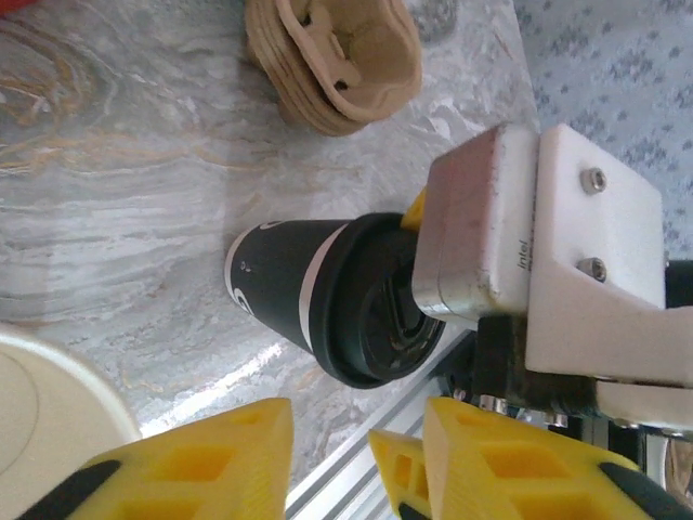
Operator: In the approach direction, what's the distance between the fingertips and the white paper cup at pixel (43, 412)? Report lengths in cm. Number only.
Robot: 6.1
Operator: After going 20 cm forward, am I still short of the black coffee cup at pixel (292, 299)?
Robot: No
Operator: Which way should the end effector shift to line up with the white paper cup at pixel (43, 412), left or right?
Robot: left
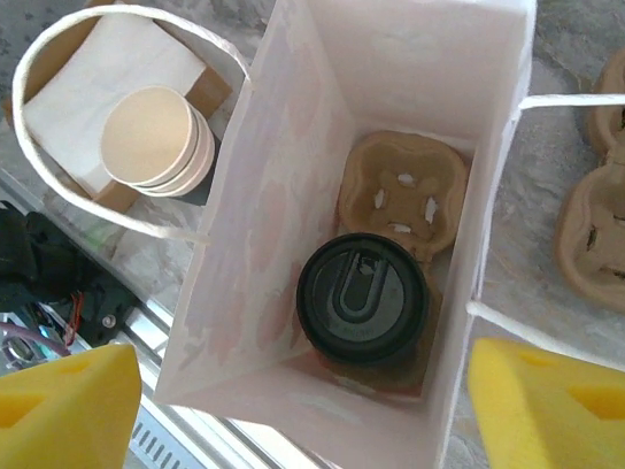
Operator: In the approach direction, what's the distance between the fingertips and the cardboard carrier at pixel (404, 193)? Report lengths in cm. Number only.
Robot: 32.0
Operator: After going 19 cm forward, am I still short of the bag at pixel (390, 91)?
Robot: Yes
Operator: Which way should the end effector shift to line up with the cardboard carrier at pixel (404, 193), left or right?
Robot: right
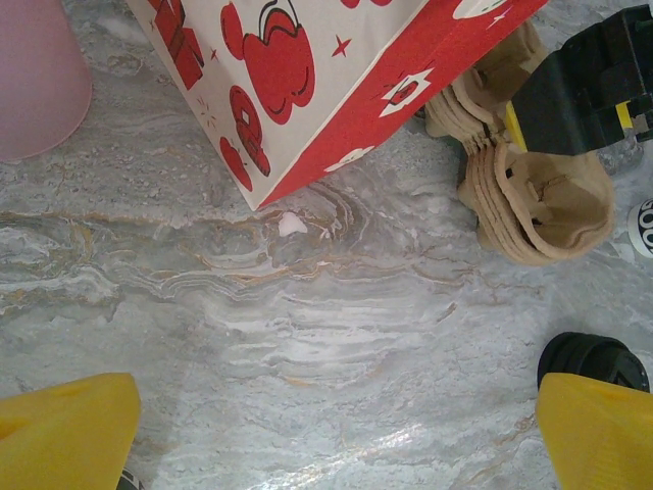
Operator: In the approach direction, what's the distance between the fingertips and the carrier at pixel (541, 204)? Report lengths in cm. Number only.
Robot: 26.0
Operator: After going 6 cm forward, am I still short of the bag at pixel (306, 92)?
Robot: Yes
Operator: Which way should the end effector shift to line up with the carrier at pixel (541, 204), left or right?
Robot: right
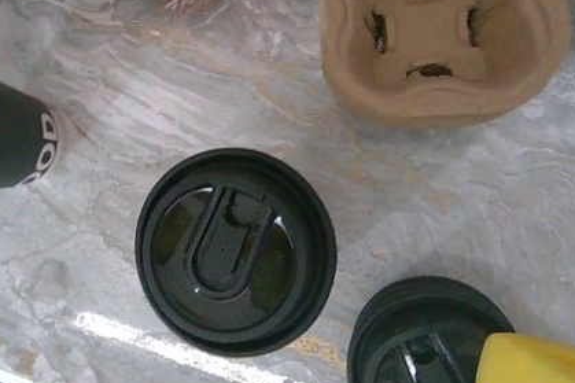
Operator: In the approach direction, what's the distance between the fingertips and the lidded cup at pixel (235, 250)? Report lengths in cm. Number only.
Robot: 11.0
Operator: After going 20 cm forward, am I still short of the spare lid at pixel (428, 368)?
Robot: No
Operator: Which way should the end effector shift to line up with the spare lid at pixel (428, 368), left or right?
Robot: right
